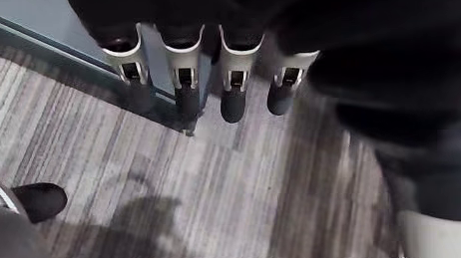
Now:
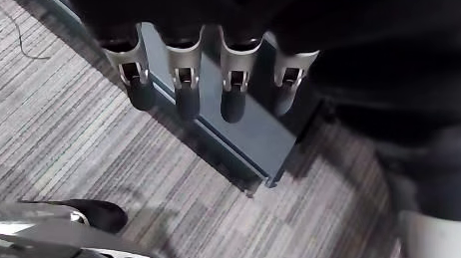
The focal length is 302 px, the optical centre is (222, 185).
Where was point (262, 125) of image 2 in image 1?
hidden
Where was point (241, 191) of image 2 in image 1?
[180, 132]
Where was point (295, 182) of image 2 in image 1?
hidden
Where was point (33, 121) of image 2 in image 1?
out of view
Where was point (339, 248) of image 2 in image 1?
[291, 159]
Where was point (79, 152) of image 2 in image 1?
out of view
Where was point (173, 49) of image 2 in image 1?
on the gripper
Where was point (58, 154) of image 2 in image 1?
out of view
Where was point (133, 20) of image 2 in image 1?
on the gripper
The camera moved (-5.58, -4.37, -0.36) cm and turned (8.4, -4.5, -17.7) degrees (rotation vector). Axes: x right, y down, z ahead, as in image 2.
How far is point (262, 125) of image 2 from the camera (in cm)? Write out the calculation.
Match in image 1: hidden, so can't triangulate
Depth by eye ~ 52.0 cm
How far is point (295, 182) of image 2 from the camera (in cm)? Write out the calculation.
Match in image 1: hidden, so can't triangulate
Depth by eye ~ 66.2 cm
